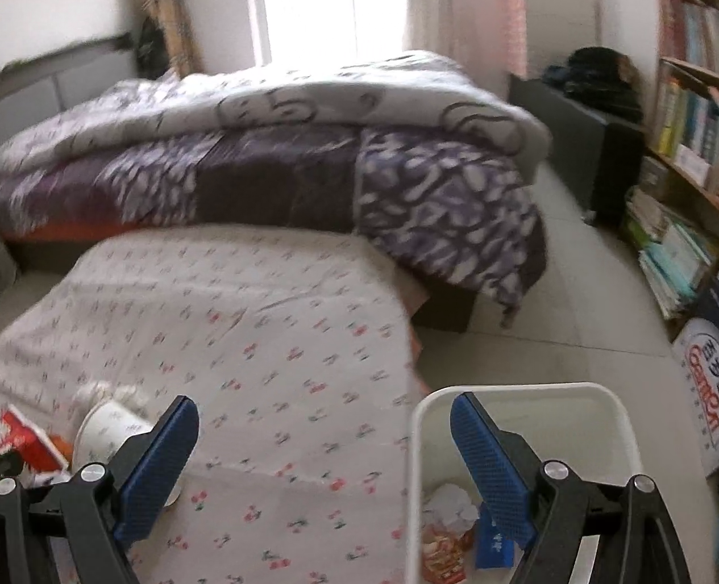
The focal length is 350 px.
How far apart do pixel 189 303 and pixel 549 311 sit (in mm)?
738

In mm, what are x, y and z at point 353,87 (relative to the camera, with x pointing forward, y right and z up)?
(543, -2, 361)

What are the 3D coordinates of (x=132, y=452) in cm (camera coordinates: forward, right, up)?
(7.1, -5.9, -4.2)

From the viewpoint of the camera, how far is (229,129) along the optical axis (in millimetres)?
605

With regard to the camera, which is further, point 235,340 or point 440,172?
point 440,172

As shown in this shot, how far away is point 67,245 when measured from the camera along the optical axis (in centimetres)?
75.5

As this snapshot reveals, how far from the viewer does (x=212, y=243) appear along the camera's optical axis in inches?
17.87

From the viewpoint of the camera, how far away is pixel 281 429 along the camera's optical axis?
262mm

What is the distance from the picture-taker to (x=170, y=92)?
1279mm

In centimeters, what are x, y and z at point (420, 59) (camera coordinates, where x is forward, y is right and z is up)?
(125.0, 28.6, 99.3)

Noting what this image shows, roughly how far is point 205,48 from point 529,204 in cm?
274.0

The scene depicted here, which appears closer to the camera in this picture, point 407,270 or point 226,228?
point 226,228

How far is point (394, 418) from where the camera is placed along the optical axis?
10.44 inches

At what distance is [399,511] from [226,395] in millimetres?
176

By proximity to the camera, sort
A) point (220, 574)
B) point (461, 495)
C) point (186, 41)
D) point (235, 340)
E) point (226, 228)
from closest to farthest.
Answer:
point (220, 574) → point (235, 340) → point (461, 495) → point (226, 228) → point (186, 41)

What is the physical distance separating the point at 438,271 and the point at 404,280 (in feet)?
0.25

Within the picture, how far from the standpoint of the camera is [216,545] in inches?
7.36

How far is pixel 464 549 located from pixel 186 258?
0.55 meters

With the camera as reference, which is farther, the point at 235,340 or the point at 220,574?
the point at 235,340

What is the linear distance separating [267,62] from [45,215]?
7.051 ft

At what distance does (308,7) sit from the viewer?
186.5cm

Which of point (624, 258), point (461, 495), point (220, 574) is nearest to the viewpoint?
point (220, 574)

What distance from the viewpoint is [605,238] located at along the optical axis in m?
0.98
